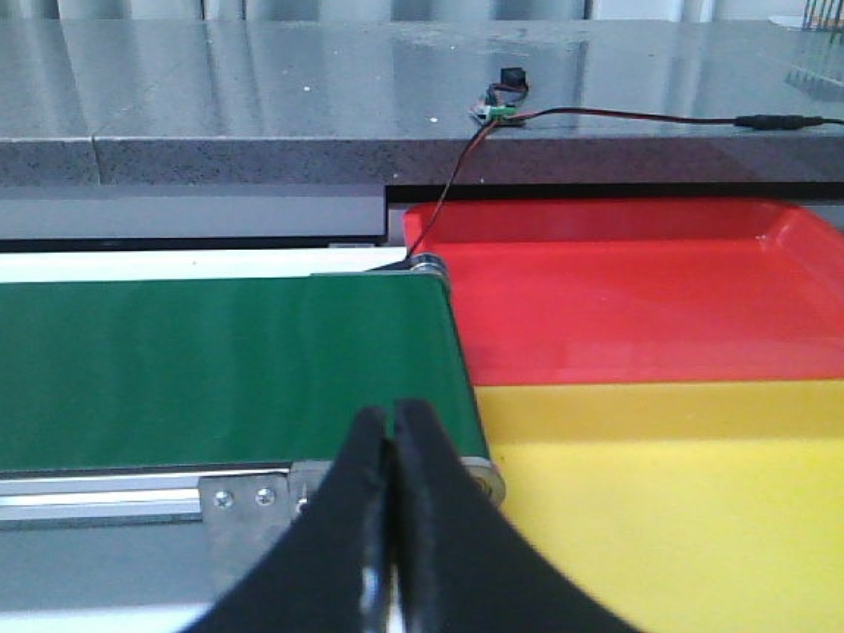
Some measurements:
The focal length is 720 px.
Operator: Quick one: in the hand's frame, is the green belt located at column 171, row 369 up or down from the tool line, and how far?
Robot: down: 0.088 m
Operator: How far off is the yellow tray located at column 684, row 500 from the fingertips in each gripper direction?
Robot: right: 0.138 m; down: 0.156 m; forward: 0.188 m
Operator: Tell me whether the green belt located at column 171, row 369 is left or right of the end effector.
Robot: left
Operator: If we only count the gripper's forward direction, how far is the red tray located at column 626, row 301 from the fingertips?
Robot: 0.382 m
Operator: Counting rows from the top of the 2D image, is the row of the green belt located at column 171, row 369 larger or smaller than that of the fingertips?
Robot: smaller
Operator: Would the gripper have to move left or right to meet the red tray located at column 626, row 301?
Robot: right
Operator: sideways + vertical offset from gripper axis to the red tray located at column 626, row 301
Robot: right: 0.167 m; down: 0.137 m
